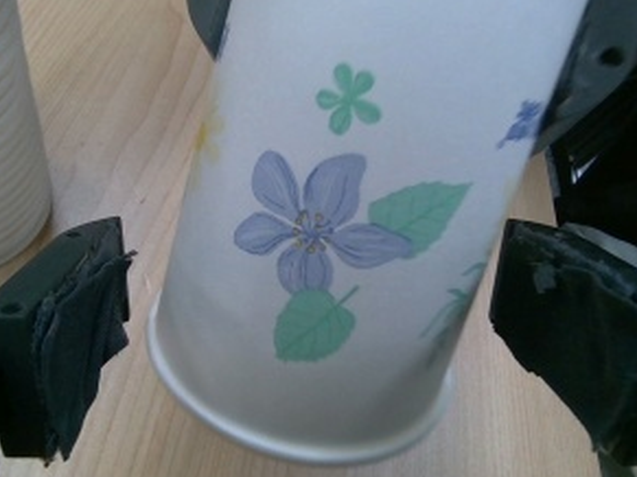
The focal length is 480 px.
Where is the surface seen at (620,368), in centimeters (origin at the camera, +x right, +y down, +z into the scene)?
(4.1, 1.8, 7.0)

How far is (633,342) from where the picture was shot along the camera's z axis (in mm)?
68

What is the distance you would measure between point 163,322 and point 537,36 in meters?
0.074

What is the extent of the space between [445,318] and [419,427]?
24 mm

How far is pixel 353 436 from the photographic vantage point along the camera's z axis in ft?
0.281

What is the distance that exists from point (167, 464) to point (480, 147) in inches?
5.70

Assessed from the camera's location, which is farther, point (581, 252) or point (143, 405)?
point (143, 405)

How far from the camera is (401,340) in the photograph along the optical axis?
0.080 meters

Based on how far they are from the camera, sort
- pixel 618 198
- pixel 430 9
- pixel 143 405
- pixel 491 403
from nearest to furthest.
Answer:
pixel 430 9 < pixel 143 405 < pixel 491 403 < pixel 618 198

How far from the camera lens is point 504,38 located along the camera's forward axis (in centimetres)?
6.6

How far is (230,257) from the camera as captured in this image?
0.077 metres

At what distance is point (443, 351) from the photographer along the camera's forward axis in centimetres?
8.7

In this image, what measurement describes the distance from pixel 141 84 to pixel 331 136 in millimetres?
205

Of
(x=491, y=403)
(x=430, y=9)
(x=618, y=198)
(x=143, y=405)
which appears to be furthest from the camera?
(x=618, y=198)

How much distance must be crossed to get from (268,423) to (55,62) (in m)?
0.226

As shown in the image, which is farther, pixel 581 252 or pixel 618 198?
pixel 618 198

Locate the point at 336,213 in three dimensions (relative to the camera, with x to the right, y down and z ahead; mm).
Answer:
(2, -4, 72)

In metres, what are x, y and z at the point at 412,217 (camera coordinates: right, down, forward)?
(0.014, -0.003, 0.073)

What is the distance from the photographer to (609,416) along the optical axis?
7.0 cm

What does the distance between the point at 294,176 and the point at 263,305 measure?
2.2cm

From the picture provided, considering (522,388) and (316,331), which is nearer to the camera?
(316,331)

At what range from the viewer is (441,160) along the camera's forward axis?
7.0 cm

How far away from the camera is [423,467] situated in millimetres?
189
